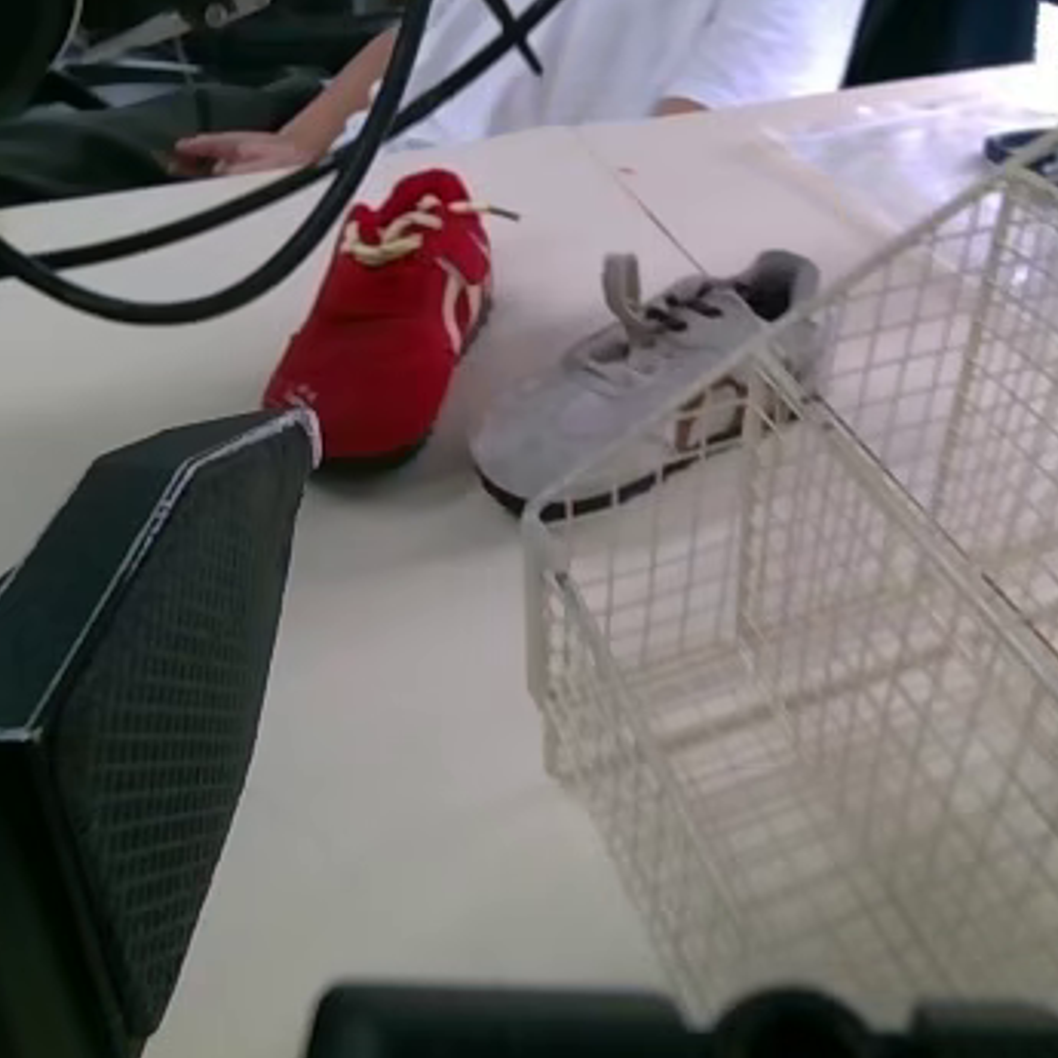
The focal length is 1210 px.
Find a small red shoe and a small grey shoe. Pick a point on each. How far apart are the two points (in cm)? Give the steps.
Small red shoe: at (391, 317), depth ≈ 48.6 cm
Small grey shoe: at (639, 375), depth ≈ 44.4 cm
Gap across the image ≈ 10.3 cm
Depth gap = 48.6 − 44.4 = 4.2 cm
Distance = √(gap across the image² + depth gap²) = √(10.3² + 4.2²) = 11.1 cm
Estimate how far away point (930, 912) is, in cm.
31.6
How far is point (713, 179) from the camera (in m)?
0.672
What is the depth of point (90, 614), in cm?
6.5
